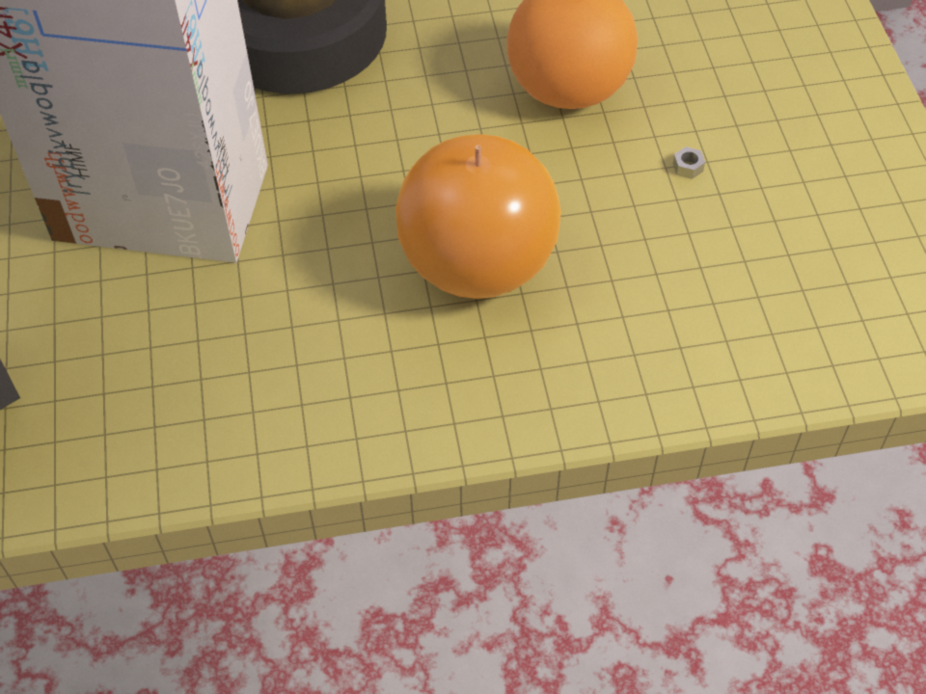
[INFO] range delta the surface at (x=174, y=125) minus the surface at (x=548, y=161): -103 mm
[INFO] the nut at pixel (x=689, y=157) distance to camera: 636 mm
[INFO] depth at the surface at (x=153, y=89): 521 mm
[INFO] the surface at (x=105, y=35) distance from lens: 502 mm
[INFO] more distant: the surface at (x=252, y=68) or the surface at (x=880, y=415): The surface at (x=252, y=68)
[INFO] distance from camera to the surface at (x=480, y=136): 568 mm
